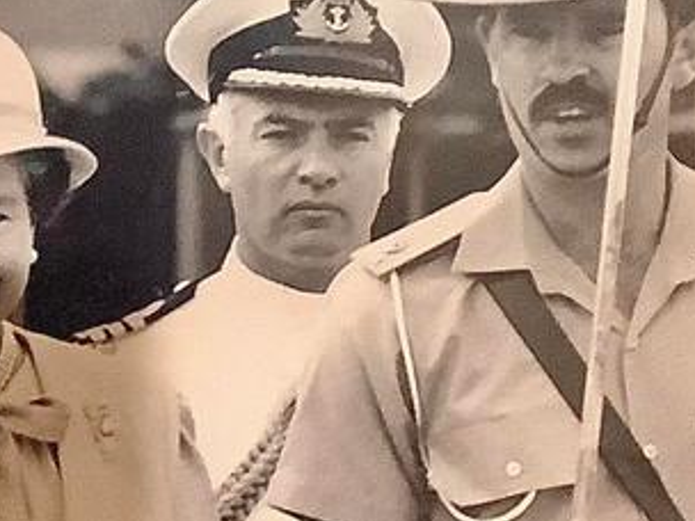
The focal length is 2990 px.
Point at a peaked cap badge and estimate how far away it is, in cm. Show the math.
Location: (334, 10)
Opposite edges: (291, 3), (378, 21)
Size in pixels = sqrt((378 - 291)**2 + (21 - 3)**2) = 89 px
Real size ~ 9.0 cm
Depth = focal length * real size / size in pixels = 2990 * 9.0 / 89 = 302.4 cm
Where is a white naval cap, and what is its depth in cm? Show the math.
Location: (312, 33)
Opposite edges: (170, 30), (451, 39)
Size in pixels = sqrt((451 - 170)**2 + (39 - 30)**2) = 281 px
Real size ~ 28.4 cm
Depth = focal length * real size / size in pixels = 2990 * 28.4 / 281 = 302.2 cm
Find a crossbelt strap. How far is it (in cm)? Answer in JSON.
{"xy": [652, 499], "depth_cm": 298.5}
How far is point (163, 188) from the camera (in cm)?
299.7
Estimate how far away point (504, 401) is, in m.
3.008
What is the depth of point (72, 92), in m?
2.981
